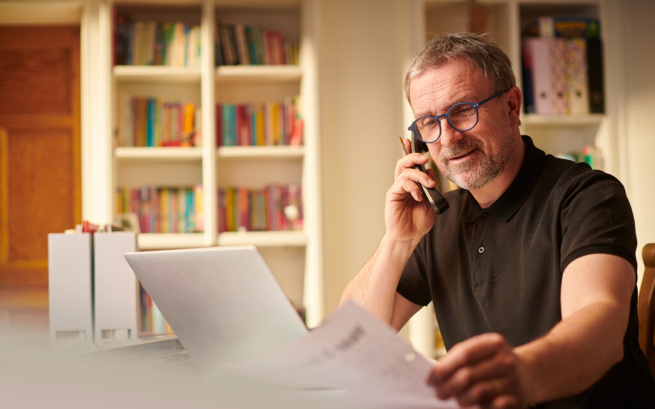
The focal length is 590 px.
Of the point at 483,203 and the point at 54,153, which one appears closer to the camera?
the point at 483,203

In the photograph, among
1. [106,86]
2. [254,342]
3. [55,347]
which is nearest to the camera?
[254,342]

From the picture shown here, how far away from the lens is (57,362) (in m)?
0.47

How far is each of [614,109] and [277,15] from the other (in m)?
1.92

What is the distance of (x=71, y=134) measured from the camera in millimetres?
3252

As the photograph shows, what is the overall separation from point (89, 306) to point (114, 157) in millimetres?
1867

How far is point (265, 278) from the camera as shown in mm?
663

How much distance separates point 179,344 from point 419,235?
57cm

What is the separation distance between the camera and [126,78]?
10.1 ft

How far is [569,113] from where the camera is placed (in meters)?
3.13

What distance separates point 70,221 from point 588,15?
310 cm

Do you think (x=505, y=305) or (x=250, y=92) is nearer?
(x=505, y=305)

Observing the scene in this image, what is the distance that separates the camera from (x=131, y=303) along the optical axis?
1270mm

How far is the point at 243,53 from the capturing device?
310 cm

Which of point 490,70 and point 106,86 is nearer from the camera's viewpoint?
point 490,70

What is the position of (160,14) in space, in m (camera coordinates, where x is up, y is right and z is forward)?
(1.05, -0.92, 3.25)

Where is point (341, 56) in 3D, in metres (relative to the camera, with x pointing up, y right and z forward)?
(0.86, 0.08, 3.41)

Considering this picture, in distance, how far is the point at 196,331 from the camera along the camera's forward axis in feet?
2.67

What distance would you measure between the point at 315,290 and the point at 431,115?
178cm

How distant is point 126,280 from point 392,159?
7.64 feet

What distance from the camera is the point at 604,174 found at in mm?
1104

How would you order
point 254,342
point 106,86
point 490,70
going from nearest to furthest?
1. point 254,342
2. point 490,70
3. point 106,86

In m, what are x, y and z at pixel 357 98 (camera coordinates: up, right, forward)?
(0.62, 0.18, 3.41)
